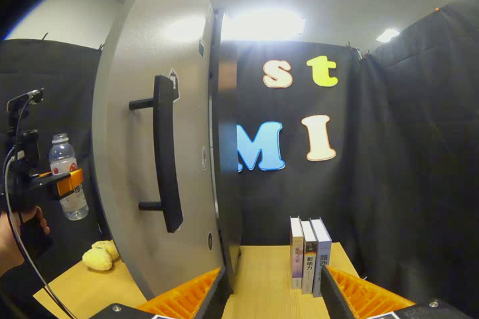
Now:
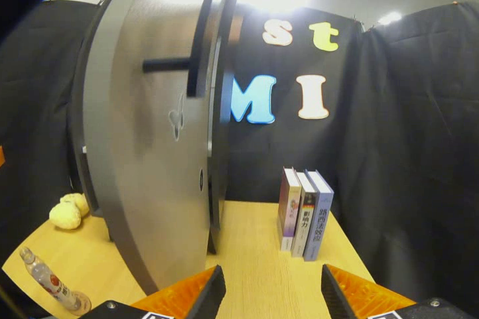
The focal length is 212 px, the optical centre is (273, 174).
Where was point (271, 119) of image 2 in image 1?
[282, 165]
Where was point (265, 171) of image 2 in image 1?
[279, 215]
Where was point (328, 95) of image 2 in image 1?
[334, 134]
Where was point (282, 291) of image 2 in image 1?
out of view
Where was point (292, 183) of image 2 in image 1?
[295, 233]
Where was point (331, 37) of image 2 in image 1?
[329, 71]
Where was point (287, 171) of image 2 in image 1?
[293, 220]
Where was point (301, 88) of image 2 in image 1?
[307, 130]
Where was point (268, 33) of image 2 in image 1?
[268, 76]
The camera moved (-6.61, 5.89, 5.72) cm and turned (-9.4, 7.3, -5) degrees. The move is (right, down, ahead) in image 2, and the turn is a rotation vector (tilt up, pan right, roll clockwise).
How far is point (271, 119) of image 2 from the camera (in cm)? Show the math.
In image 1: (282, 165)
Lens distortion: too large to triangulate
Depth by eye ~ 93.1 cm
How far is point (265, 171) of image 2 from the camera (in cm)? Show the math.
In image 1: (279, 215)
Lens distortion: too large to triangulate
Depth by eye ~ 95.4 cm
